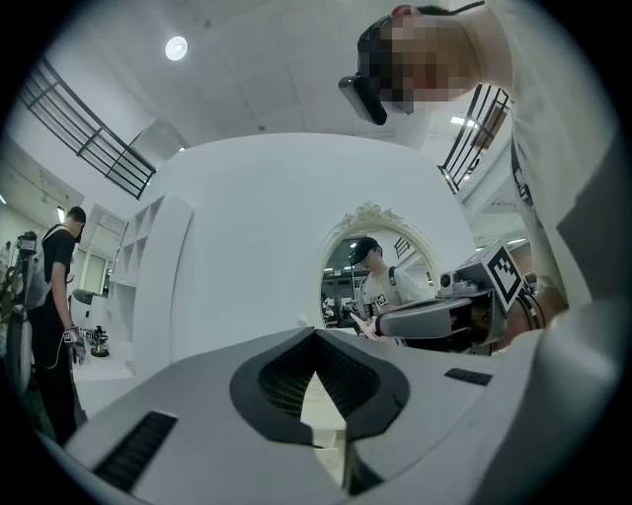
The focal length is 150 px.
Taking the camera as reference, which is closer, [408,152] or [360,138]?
[408,152]

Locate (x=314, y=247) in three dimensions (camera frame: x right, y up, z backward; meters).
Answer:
(-0.004, 0.020, -0.638)

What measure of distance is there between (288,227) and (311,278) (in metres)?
0.285

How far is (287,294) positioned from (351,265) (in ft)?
0.924

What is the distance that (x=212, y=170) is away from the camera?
44.08 inches

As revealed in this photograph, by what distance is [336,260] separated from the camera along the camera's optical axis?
1.954 ft

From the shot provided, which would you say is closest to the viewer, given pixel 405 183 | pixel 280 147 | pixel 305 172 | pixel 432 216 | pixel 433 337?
pixel 433 337

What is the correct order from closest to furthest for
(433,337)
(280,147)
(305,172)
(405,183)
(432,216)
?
1. (433,337)
2. (432,216)
3. (405,183)
4. (305,172)
5. (280,147)

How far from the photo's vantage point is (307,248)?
644 mm

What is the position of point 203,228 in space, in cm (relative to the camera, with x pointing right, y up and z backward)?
(-74.5, 15.7, -85.6)

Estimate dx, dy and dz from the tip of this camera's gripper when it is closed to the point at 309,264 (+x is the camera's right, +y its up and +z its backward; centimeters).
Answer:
(-3.2, -0.1, -50.3)

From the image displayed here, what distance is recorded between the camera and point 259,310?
59.6 cm

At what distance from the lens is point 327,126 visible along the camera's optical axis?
3.147m

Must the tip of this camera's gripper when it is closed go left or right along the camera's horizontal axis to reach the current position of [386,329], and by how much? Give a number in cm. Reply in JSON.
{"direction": "right", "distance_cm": 6.5}

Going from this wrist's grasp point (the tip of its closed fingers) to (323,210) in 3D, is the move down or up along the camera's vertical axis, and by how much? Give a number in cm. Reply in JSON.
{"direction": "up", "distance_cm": 25.0}

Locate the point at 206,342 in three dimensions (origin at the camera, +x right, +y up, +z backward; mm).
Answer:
(-549, -462, -587)

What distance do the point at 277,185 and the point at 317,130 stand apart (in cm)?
369.8

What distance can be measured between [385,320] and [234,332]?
69.2 centimetres

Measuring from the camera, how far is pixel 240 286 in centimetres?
65.5

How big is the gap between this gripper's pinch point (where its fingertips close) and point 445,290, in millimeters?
177

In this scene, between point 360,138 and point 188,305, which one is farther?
point 360,138

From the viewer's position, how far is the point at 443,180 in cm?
62.5

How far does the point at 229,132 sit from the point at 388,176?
4.588m

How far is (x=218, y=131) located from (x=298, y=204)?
4414mm

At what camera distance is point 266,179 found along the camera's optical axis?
0.878 m

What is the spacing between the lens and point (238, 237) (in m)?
0.760
